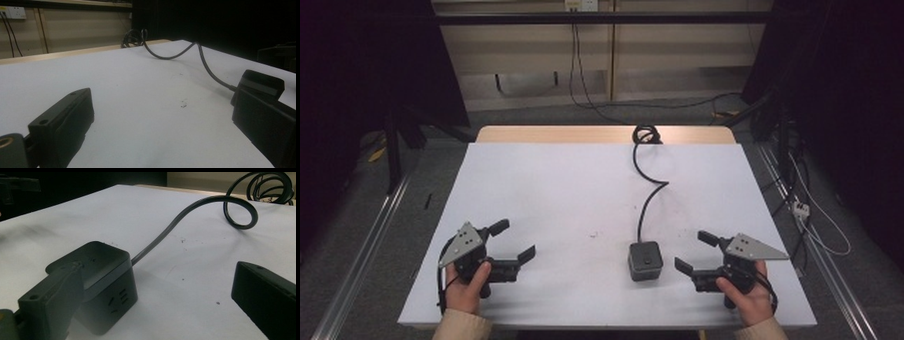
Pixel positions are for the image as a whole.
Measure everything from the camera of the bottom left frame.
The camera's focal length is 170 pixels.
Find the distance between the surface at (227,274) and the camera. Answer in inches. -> 8.0 in.
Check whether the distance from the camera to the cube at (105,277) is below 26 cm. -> Yes.
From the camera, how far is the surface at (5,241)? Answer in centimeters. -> It's about 35.3 cm away.
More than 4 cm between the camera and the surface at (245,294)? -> Yes.
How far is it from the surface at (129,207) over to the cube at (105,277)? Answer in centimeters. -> They're about 33.9 cm apart.
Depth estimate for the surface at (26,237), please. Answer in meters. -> The surface at (26,237) sits about 0.357 m away.
